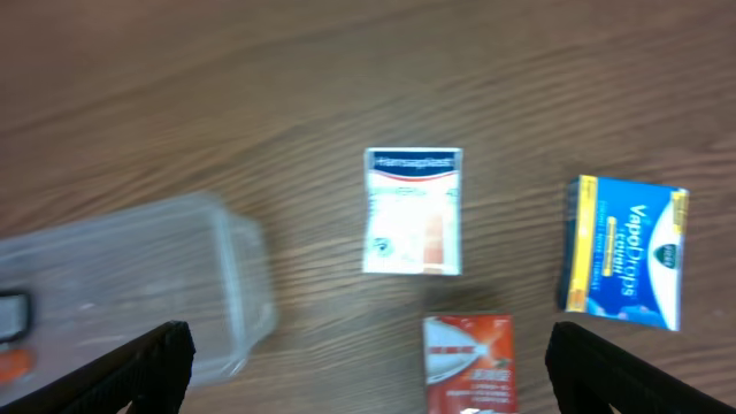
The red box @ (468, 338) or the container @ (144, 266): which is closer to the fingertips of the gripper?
red box
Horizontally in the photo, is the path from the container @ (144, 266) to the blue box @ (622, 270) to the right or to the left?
right
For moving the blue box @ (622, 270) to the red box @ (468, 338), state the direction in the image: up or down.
down
